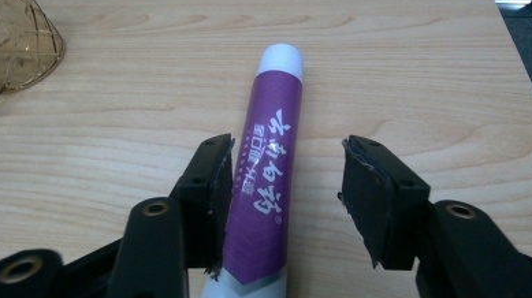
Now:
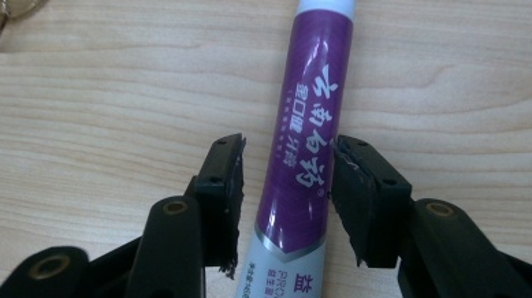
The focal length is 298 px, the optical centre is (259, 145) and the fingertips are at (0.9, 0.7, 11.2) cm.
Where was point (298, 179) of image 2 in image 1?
[256, 206]
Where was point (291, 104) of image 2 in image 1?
[250, 141]
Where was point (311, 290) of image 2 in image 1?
out of view
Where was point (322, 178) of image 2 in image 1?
[279, 206]
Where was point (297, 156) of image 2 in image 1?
[254, 184]
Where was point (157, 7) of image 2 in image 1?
[141, 81]
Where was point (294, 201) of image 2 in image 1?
[251, 228]
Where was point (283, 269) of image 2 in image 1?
out of view
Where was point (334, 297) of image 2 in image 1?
out of view
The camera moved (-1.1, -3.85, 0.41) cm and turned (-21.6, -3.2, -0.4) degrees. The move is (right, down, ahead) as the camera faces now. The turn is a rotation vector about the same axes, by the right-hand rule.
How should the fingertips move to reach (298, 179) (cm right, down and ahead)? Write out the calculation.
Same point in image 1: (256, 206)
Lens distortion: small
With the camera's turn undone = (256, 206) rotated by (21.6, 3.2, 0.4) degrees = (273, 92)
Shift in y = 92 - 179 = -87 px
Pixels from centre = 92 - 145 = -53 px
Depth = (focal length * move down - pixels from centre * move ahead) / shift = (298 * (-3.85) - (-53) * 0.41) / (-87) = (-1147.3 - (-21.73)) / (-87) = -1125.57 / (-87) = 12.9 cm
Right of the camera = (x - centre x) * depth / focal length = (298 - 259) * 12.9 / 298 = 1.7 cm
Down from the camera = (y - centre y) * depth / focal length = (179 - 145) * 12.9 / 298 = 1.5 cm
From the fingertips = (right, down, depth) - fingertips = (1.7, 1.5, 12.9) - (0.9, 0.7, 11.2) = (0.8, 0.8, 1.7) cm
Would the fingertips close on that exact spot? maybe
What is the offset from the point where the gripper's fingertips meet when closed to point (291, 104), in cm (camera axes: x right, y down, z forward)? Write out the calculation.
Same point in image 1: (250, 141)
Lens distortion: small
With the camera's turn undone = (250, 141) rotated by (21.6, 3.2, 0.4) degrees = (267, 22)
Shift in y = 22 - 104 = -82 px
Pixels from centre = 22 - 145 = -123 px
Depth = (focal length * move down - pixels from centre * move ahead) / shift = (298 * (-3.85) - (-123) * 0.41) / (-82) = (-1147.3 - (-50.43)) / (-82) = -1096.87 / (-82) = 13.4 cm
Right of the camera = (x - centre x) * depth / focal length = (291 - 259) * 13.4 / 298 = 1.4 cm
Down from the camera = (y - centre y) * depth / focal length = (104 - 145) * 13.4 / 298 = -1.8 cm
From the fingertips = (right, down, depth) - fingertips = (1.4, -1.8, 13.4) - (0.9, 0.7, 11.2) = (0.5, -2.5, 2.2) cm
Would the fingertips close on that exact spot? no
